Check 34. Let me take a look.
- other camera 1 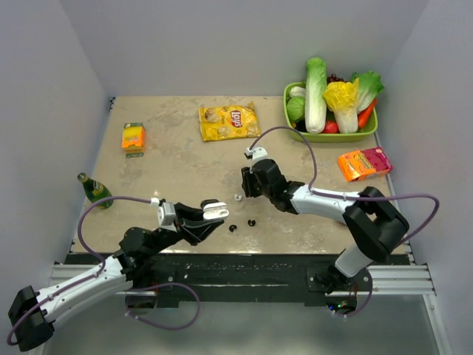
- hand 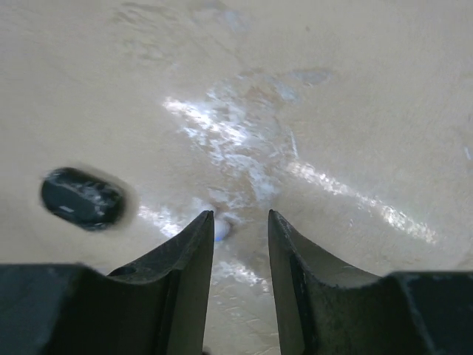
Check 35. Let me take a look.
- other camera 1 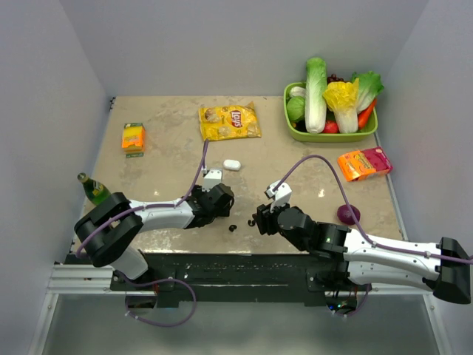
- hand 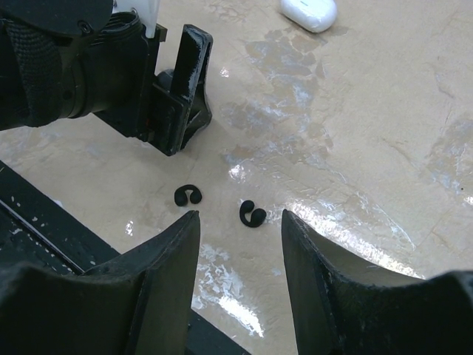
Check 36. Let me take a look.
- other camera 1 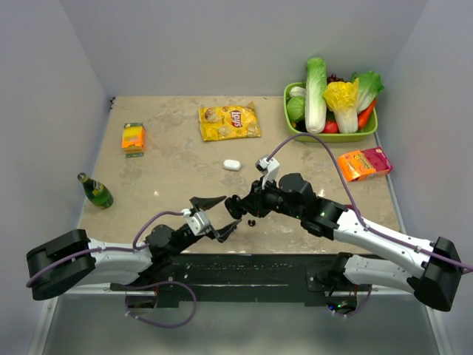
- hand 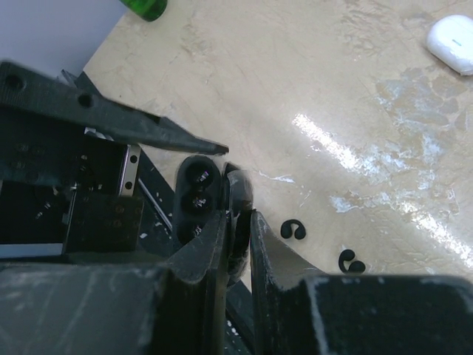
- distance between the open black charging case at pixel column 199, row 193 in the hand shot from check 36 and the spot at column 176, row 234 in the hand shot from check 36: 1 inch
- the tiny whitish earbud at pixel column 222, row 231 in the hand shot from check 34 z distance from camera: 8 inches
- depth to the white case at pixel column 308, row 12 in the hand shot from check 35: 12 inches
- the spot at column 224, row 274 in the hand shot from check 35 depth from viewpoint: 11 inches
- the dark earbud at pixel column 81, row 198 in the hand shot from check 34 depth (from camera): 8 inches
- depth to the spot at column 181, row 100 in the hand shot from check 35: 9 inches
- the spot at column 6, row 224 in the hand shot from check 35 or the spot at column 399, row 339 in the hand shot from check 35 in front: The spot at column 399, row 339 in the hand shot from check 35
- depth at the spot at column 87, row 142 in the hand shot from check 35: 13 inches
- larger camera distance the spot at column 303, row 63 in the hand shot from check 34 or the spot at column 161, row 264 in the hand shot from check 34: The spot at column 303, row 63 in the hand shot from check 34
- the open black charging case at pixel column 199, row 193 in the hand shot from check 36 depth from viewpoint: 6 inches
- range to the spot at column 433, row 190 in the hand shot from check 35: 10 inches
